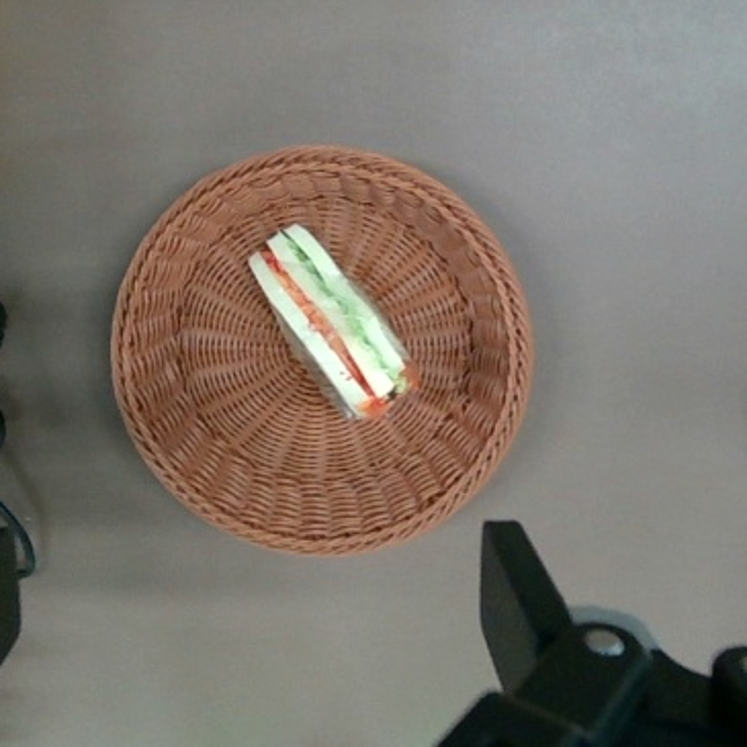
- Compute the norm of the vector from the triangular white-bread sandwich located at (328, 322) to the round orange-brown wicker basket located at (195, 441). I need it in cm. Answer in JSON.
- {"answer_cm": 15.7}
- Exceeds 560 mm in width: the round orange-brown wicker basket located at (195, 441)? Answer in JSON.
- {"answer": false}
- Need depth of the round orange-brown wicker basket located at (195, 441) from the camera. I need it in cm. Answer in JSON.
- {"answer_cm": 58.9}
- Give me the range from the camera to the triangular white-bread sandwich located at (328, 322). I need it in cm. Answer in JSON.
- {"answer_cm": 51.3}
